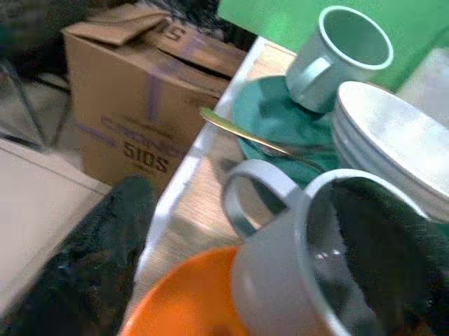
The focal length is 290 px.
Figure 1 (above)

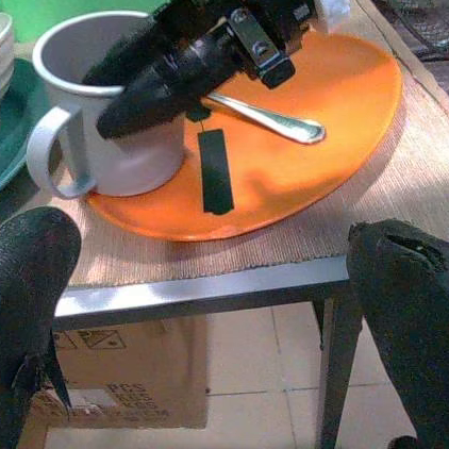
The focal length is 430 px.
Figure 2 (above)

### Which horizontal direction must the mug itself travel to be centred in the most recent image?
right

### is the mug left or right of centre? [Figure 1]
right

